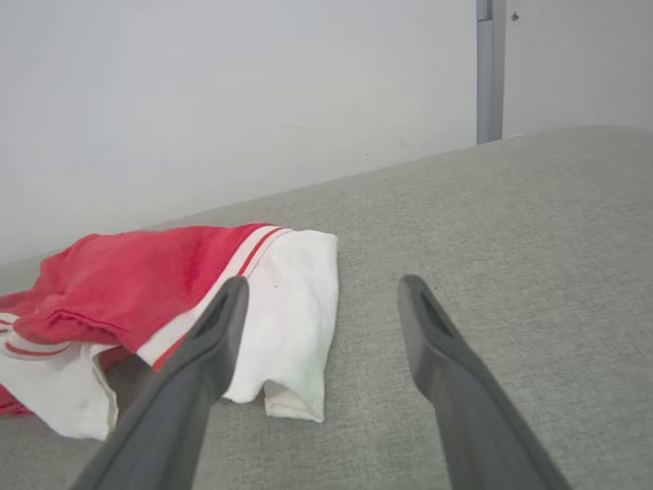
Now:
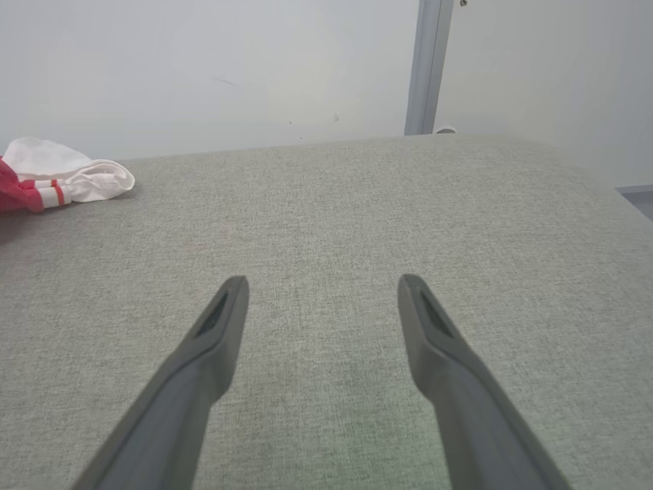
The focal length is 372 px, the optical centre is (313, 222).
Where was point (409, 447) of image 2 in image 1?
[586, 386]
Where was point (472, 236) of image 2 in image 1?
[587, 210]
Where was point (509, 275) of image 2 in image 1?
[637, 237]
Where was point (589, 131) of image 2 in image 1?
out of view
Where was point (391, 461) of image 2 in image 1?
[573, 399]
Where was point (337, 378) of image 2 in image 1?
[496, 337]
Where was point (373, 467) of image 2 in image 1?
[557, 406]
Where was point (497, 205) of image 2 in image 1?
[603, 182]
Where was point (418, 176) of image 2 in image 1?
[515, 169]
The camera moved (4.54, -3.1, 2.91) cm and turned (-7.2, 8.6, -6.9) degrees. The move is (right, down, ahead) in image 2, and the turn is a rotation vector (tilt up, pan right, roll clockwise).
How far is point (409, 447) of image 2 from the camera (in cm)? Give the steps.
In image 1: (586, 386)
Lens distortion: small
Corrected for the turn = (586, 386) rotated by (7.2, -8.6, 6.9) degrees = (482, 346)
Parallax in y = 346 - 447 = -101 px
Pixels from centre = 346 - 222 = 124 px
Depth = (focal length * move down - pixels from centre * move ahead) / parallax = (372 * (-3.1) - 124 * 2.91) / (-101) = (-1153.2 - 360.84) / (-101) = -1514.04 / (-101) = 15.0 cm
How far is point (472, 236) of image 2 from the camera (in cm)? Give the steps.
In image 1: (587, 210)
Lens distortion: small
Corrected for the turn = (587, 210) rotated by (7.2, -8.6, 6.9) degrees = (513, 193)
Parallax in y = 193 - 236 = -43 px
Pixels from centre = 193 - 222 = -29 px
Depth = (focal length * move down - pixels from centre * move ahead) / parallax = (372 * (-3.1) - (-29) * 2.91) / (-43) = (-1153.2 - (-84.39)) / (-43) = -1068.81 / (-43) = 24.9 cm
